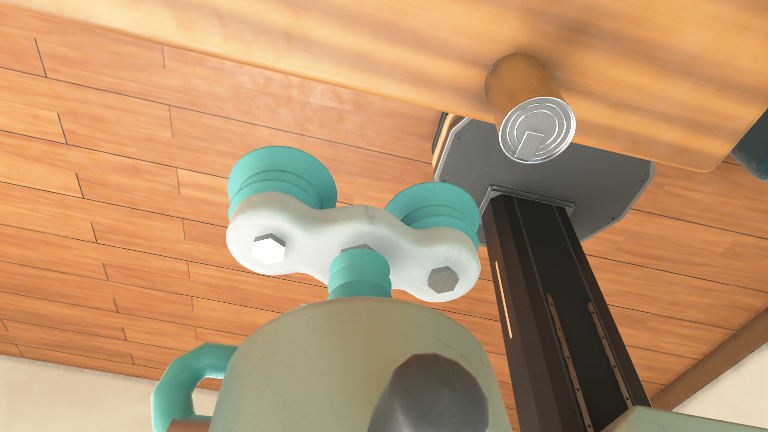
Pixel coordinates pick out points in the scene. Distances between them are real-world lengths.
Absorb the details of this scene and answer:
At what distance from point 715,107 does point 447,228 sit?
0.429 m

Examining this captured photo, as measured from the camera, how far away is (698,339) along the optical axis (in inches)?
74.03

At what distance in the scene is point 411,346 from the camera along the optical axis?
0.062 m

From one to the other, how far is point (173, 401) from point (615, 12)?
424 millimetres

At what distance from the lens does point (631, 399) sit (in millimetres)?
710

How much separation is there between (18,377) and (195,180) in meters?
1.849

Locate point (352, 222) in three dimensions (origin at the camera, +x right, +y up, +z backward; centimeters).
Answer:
(-0.8, -0.2, -10.7)

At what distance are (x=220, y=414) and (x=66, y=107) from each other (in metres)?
1.675

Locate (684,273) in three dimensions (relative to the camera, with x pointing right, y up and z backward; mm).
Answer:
(1172, -224, -1632)

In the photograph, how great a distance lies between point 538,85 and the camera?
0.325 m

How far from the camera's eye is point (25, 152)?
1473 millimetres

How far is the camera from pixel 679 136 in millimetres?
425

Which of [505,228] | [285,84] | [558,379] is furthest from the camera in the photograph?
[285,84]

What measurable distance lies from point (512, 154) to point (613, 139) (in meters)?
0.162

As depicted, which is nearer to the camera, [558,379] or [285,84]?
[558,379]

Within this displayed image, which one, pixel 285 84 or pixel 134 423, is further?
pixel 134 423

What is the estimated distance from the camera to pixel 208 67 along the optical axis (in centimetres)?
123.6

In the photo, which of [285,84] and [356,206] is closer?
[356,206]

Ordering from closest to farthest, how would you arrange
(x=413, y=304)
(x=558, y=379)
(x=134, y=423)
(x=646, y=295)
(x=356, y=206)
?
(x=413, y=304)
(x=356, y=206)
(x=558, y=379)
(x=646, y=295)
(x=134, y=423)

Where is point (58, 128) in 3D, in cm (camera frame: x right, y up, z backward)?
(-109.0, 29.3, -140.2)

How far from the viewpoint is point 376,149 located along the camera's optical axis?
4.506 ft

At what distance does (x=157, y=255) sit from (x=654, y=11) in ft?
6.140

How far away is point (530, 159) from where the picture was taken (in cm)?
34.1
